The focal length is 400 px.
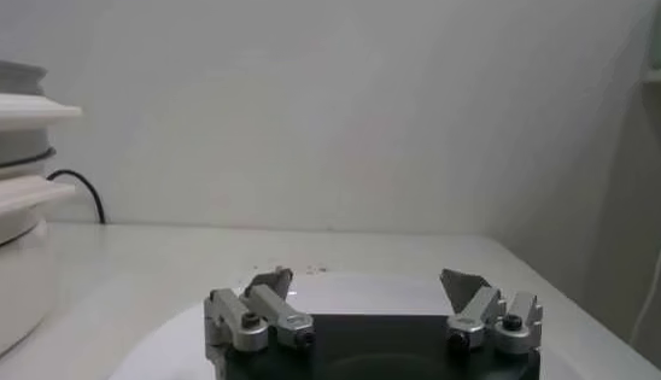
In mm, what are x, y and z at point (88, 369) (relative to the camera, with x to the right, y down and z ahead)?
(-177, 132, 302)

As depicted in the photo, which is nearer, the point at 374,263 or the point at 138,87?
the point at 374,263

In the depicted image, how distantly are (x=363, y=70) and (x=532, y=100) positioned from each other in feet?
0.930

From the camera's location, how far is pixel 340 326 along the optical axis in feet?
0.522

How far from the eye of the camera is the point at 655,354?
0.751m

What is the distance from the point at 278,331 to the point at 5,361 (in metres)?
0.286

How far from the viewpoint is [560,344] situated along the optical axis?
0.360 meters

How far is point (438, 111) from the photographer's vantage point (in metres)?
0.636

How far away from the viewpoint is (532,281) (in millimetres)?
503

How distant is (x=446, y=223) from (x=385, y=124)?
20.1 centimetres

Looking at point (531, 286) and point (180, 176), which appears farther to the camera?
point (180, 176)

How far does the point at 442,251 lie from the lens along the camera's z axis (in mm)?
593

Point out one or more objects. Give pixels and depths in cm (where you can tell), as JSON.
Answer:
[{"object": "plate", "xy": [357, 288], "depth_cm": 41.3}, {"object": "black cable", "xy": [98, 200]}]

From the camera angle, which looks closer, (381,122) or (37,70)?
(37,70)

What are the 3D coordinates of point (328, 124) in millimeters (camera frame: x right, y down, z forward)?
(-2, -103, 635)

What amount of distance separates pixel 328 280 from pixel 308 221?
0.251 metres

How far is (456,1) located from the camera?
0.599m

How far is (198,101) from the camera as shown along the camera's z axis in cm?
62.5
